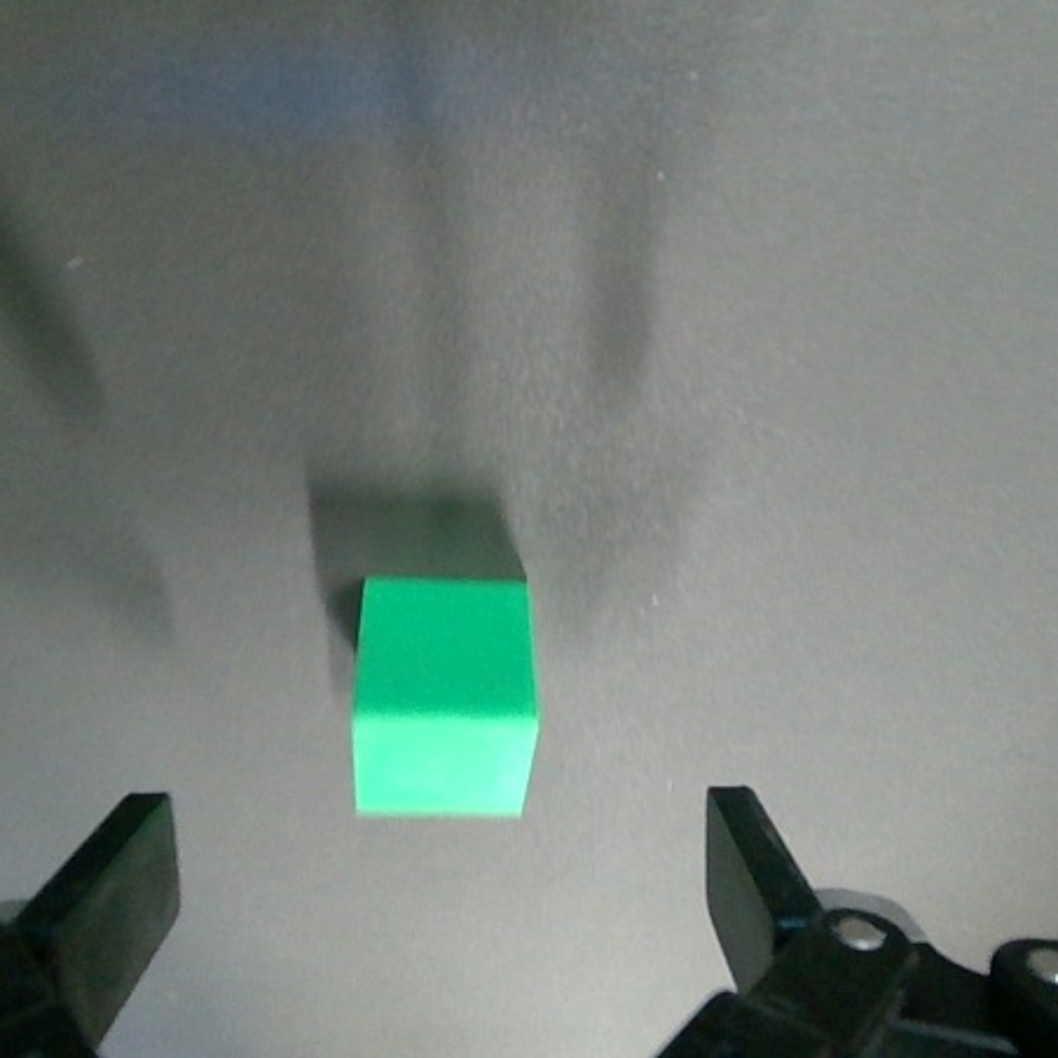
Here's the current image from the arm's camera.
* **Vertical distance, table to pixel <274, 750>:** 0 cm
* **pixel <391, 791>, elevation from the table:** 3 cm
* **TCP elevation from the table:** 5 cm
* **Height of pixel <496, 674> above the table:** 2 cm
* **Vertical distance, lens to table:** 13 cm
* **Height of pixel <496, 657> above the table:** 2 cm
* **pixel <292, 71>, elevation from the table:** 0 cm
